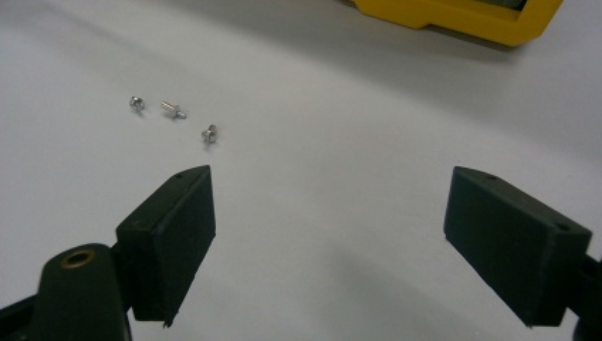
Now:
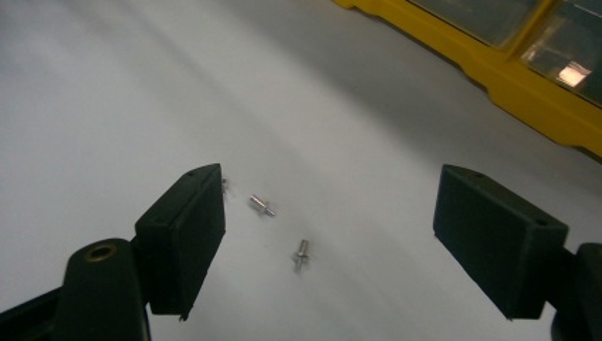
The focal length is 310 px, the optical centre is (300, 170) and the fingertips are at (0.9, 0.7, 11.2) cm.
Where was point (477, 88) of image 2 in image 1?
[350, 7]
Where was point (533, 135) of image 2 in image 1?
[396, 28]
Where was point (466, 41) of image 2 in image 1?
out of view
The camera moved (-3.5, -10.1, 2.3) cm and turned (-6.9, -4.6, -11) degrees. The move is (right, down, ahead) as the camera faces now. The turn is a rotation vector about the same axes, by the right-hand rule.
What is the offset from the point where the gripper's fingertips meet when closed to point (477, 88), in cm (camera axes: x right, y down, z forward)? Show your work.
In image 1: (350, 7)
Lens distortion: small
With the camera's turn undone = (350, 7) rotated by (6.9, 4.6, 11) degrees = (418, -31)
Disparity in y = -31 - 88 = -119 px
Pixels from centre = -31 - 170 = -201 px
Depth = (focal length × move down - pixels from centre × move ahead) / disparity = (310 × (-10.1) - (-201) × 2.3) / (-119) = (-3131 - (-462.3)) / (-119) = -2668.7 / (-119) = 22.4 cm
Right of the camera = (x - centre x) × depth / focal length = (477 - 300) × 22.4 / 310 = 12.8 cm
Down from the camera = (y - centre y) × depth / focal length = (88 - 170) × 22.4 / 310 = -5.9 cm
Offset = (right, down, depth) - fingertips = (12.8, -5.9, 22.4) - (0.9, 0.7, 11.2) = (11.9, -6.6, 11.2) cm
Would closing now pinch that exact spot? no
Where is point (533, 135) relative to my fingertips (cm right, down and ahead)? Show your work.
In image 1: (396, 28)
Lens distortion: small
With the camera's turn undone = (396, 28) rotated by (6.9, 4.6, 11) degrees = (463, 1)
Disparity in y = 1 - 135 = -134 px
Pixels from centre = 1 - 170 = -169 px
Depth = (focal length × move down - pixels from centre × move ahead) / disparity = (310 × (-10.1) - (-169) × 2.3) / (-134) = (-3131 - (-388.7)) / (-134) = -2742.3 / (-134) = 20.5 cm
Right of the camera ≈ 15.6 cm
Down from the camera ≈ -2.3 cm
Offset = (right, down, depth) - fingertips = (15.6, -2.3, 20.5) - (0.9, 0.7, 11.2) = (14.7, -3.0, 9.3) cm
Would closing now pinch that exact spot? no
